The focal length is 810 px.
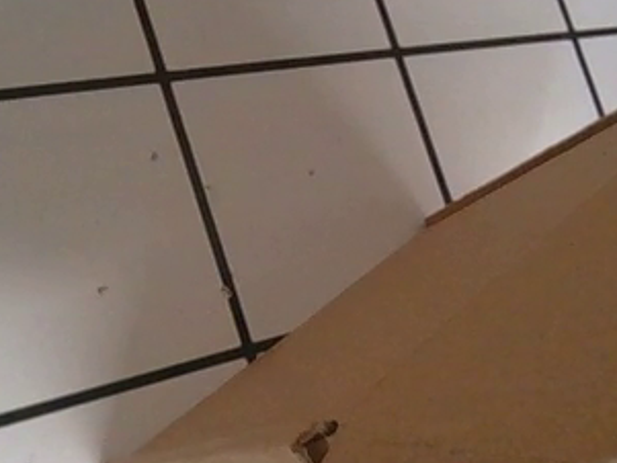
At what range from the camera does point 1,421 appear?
23.7cm

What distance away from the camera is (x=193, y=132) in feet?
0.956

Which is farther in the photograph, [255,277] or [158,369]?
[255,277]

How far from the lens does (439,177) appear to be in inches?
12.93

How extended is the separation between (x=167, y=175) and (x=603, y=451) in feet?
0.739

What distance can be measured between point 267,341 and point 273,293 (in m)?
0.017

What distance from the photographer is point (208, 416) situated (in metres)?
0.221

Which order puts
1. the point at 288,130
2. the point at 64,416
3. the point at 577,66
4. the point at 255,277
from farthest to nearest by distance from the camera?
the point at 577,66 → the point at 288,130 → the point at 255,277 → the point at 64,416

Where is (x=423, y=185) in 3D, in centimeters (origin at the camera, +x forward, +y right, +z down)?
(32.4, 4.6, -1.8)

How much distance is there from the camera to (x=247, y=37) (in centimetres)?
31.2

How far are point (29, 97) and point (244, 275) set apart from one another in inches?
3.54

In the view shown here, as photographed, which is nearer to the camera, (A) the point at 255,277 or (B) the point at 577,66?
(A) the point at 255,277

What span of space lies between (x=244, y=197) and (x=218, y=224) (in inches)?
0.58

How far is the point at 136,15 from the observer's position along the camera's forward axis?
0.297 m

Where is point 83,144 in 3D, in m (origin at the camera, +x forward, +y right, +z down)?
(0.274, -0.074, -0.028)

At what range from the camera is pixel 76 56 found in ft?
0.928

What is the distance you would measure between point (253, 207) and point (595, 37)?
0.663 feet

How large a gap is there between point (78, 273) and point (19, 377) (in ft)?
0.123

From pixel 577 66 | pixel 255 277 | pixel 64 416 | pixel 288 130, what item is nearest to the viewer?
pixel 64 416

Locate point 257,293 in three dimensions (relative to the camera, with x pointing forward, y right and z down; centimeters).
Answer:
(28.1, -1.7, 2.2)

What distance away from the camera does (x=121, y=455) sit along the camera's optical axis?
0.246 meters

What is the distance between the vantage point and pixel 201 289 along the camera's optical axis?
27.4cm
